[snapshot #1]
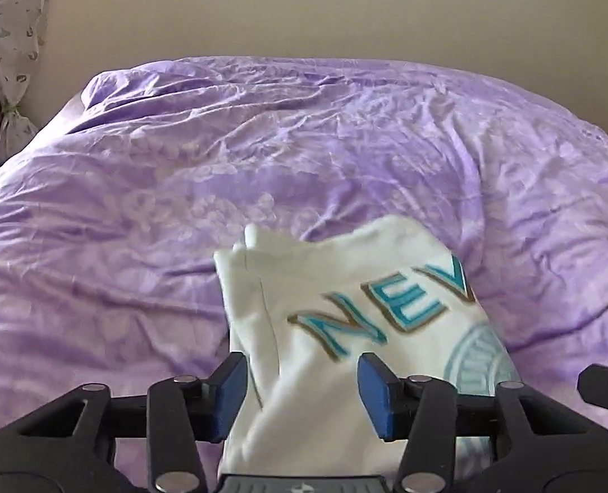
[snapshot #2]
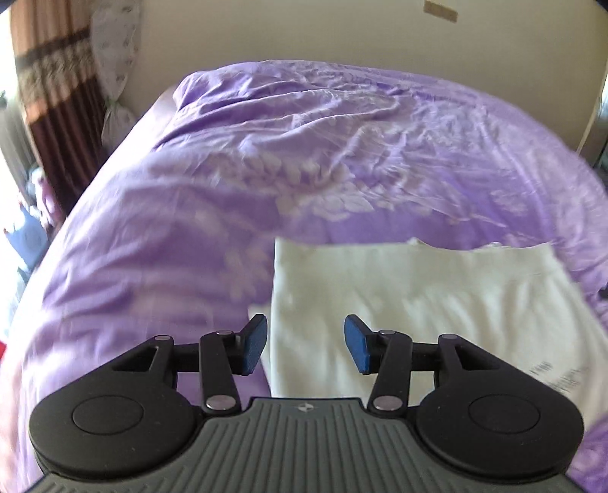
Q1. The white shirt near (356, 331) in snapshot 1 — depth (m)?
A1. approximately 0.356 meters

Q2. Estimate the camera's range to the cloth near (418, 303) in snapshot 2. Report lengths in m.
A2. approximately 0.288 meters

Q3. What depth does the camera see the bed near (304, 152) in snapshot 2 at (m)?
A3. approximately 0.421 meters

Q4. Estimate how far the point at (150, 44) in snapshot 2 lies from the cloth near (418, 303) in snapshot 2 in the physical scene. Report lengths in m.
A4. approximately 1.872 meters

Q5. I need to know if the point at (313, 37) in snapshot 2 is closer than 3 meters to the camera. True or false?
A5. true

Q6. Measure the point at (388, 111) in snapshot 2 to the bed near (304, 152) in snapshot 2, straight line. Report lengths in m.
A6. approximately 0.354 meters

